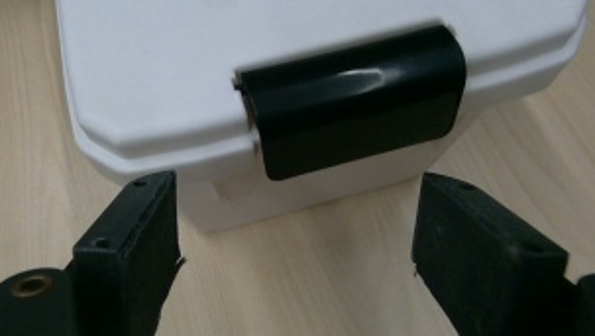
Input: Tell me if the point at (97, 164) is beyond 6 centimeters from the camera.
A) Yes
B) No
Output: A) Yes
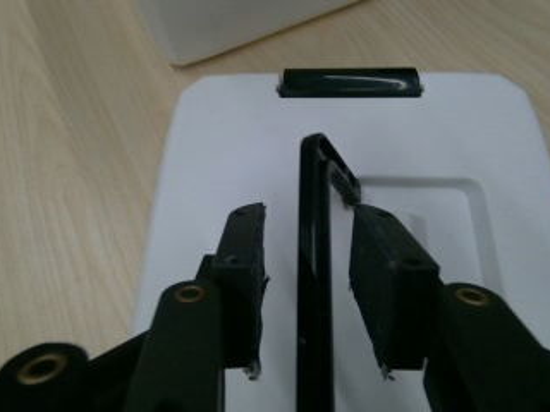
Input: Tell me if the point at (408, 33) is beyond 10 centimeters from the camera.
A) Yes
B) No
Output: A) Yes
